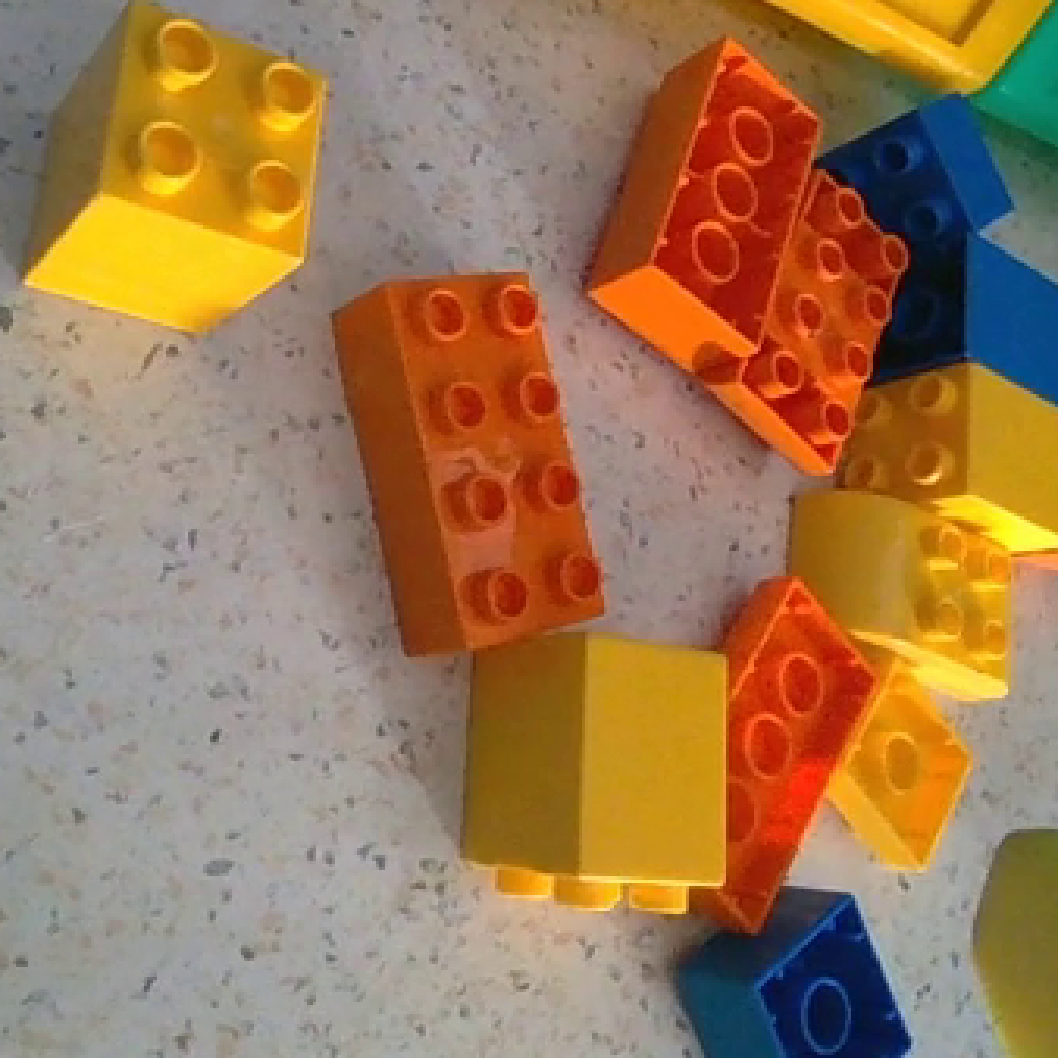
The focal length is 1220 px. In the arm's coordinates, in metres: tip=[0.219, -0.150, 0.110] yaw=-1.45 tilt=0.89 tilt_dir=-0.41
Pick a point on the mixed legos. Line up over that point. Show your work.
Mixed legos: at (471, 458)
Where the gripper would land: (7, 828)
Error right in the picture ≈ 0.068 m
Error up in the picture ≈ 0.059 m
Picture right, in the arm's axes = (cos(yaw), sin(yaw)) = (cos(-1.45), sin(-1.45)) = (0.121, -0.993)
Picture up, in the arm's axes = (-sin(yaw), cos(yaw)) = (0.993, 0.121)
Move = error right × picture right + error up × picture up = 0.068 × (0.121, -0.993) + 0.059 × (0.993, 0.121) = (0.067, -0.060) m
New position = tip + move = (0.219, -0.150) + (0.067, -0.060) = (0.286, -0.210) m
Length of the move = √(0.067² + (-0.060)²) = 0.090 m
Lined up before the move (within 0.02 m)? 0.090 ≥ 0.02, so no
